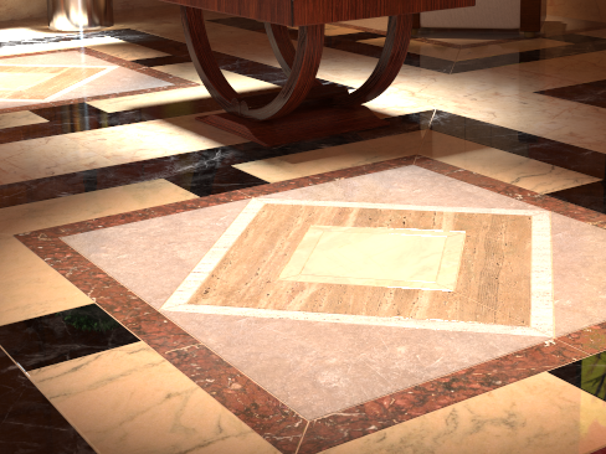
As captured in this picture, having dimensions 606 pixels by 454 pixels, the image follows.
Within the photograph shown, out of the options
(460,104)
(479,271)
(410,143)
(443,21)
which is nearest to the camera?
(479,271)

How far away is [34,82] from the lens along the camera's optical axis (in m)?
4.86

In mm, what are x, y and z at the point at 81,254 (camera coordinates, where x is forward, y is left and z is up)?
(2716, 544, -67)

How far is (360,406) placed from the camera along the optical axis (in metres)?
1.96

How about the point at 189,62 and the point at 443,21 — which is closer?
the point at 189,62

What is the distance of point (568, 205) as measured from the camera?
3022 mm

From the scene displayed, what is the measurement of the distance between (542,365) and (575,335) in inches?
6.3

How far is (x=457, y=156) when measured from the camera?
11.5ft

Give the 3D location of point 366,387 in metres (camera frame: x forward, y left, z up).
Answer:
(2.03, -0.11, -0.29)

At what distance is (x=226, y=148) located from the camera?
145 inches

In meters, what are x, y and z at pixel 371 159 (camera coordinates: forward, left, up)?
(3.51, -0.22, 0.22)

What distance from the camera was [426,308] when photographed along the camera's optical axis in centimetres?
237

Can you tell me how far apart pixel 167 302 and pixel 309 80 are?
1.35 meters

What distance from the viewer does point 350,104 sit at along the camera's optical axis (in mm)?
3937

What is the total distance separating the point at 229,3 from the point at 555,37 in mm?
2734

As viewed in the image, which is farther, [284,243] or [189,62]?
[189,62]

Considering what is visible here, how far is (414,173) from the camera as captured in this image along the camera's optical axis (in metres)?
3.35

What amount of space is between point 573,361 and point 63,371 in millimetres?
959

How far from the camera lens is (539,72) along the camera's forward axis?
4841mm

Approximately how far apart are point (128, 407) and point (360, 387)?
415 mm

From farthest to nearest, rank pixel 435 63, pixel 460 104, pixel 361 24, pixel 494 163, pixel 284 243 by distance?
pixel 361 24 → pixel 435 63 → pixel 460 104 → pixel 494 163 → pixel 284 243

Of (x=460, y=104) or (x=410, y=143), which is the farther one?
(x=460, y=104)

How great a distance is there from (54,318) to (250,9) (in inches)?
56.1
